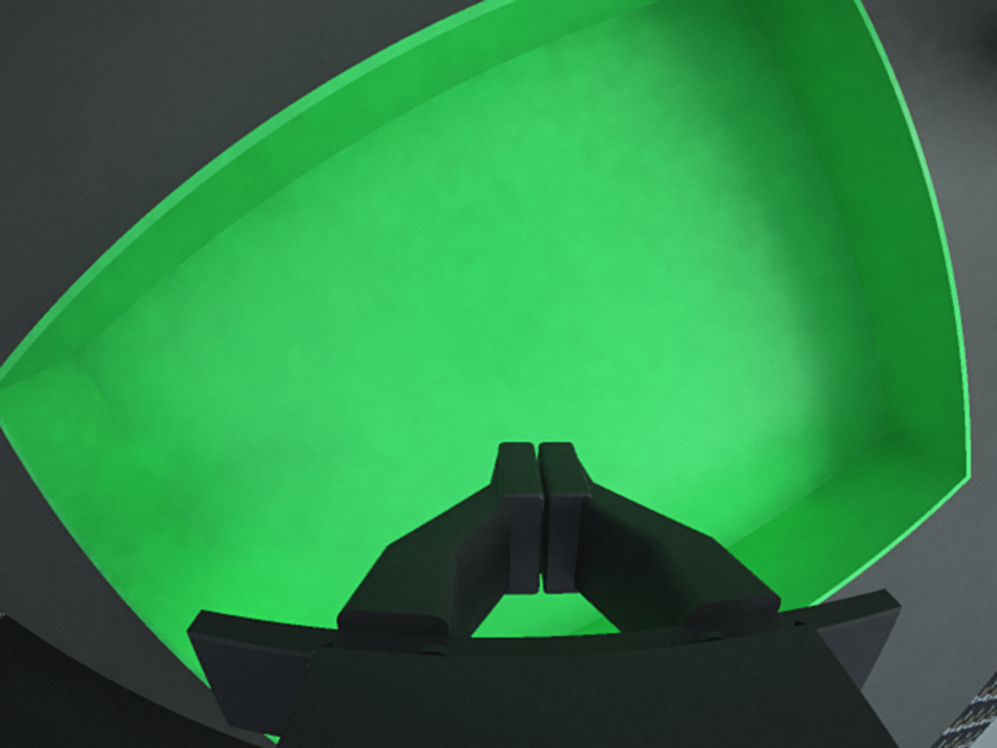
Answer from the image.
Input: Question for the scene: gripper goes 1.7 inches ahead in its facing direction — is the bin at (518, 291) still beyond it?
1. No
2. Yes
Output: 2
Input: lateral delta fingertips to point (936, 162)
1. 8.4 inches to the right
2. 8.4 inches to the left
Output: 1
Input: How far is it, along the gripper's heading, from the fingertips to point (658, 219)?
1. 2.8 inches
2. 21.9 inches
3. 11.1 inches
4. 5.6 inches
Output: 1
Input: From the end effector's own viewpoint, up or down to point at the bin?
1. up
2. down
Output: 1
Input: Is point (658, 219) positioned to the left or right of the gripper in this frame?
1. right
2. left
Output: 1
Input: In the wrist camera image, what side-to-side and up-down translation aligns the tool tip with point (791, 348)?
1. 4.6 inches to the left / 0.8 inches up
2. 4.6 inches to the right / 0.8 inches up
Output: 2
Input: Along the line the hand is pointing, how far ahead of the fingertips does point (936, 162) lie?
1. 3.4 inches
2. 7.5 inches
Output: 1
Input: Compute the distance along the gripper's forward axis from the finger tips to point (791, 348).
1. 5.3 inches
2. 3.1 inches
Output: 2
